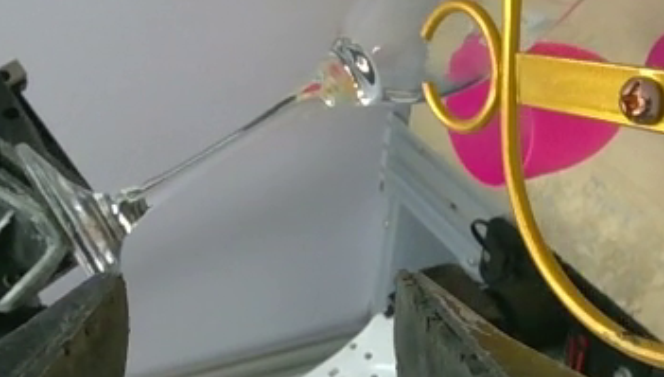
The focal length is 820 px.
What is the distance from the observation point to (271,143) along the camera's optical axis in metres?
0.86

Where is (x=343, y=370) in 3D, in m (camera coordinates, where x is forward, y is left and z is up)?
(0.633, -0.007, -0.137)

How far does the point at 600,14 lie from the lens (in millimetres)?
617

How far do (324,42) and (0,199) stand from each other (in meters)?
0.57

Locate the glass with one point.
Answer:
(401, 17)

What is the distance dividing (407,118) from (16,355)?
0.81 metres

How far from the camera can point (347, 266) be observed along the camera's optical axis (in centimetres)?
100.6

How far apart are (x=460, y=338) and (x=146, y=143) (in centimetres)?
71.9

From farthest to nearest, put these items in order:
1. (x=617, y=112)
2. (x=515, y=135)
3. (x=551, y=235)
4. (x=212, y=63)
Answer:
1. (x=212, y=63)
2. (x=551, y=235)
3. (x=515, y=135)
4. (x=617, y=112)

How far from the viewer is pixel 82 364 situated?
10.7cm

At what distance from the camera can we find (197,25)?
2.489 ft

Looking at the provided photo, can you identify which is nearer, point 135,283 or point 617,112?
point 617,112

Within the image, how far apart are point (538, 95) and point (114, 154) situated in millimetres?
649

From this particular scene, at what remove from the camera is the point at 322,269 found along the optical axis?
0.99 m

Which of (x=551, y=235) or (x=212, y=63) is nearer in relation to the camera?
(x=551, y=235)

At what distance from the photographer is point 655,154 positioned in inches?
23.48

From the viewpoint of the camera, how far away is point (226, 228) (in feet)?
2.93

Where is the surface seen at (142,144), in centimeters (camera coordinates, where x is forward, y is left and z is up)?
(79.5, 18.7, 4.3)
